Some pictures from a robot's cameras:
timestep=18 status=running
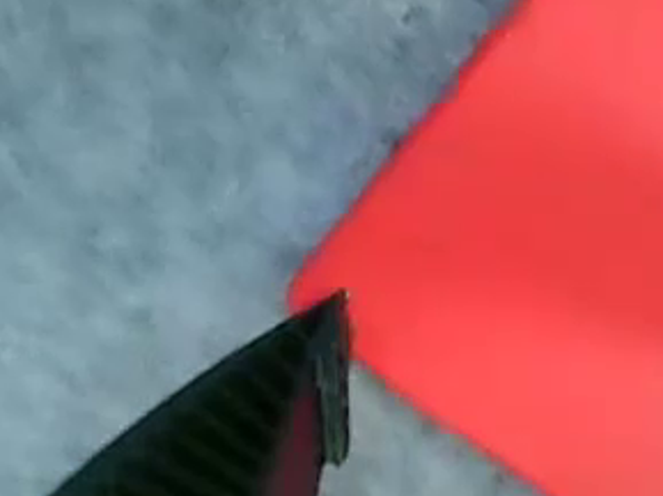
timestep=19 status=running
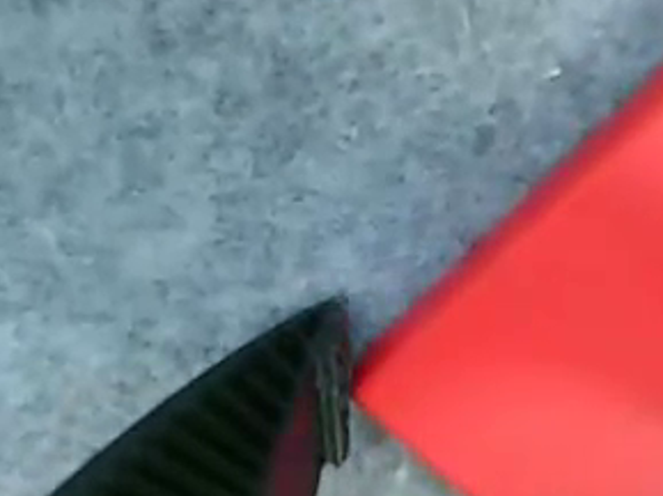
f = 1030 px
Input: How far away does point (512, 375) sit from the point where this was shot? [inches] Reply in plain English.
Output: The depth is 4.3 inches.
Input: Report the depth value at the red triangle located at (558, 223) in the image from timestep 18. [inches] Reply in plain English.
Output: 4.5 inches, roughly.
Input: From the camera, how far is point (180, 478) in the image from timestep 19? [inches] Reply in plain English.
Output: Approximately 3.9 inches.
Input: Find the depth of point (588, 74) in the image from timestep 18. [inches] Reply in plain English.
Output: Point (588, 74) in the image from timestep 18 sits about 4.3 inches away.
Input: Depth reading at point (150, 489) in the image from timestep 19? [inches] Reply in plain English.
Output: Approximately 3.8 inches.
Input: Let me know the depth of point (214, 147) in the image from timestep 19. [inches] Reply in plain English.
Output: Roughly 4.3 inches.
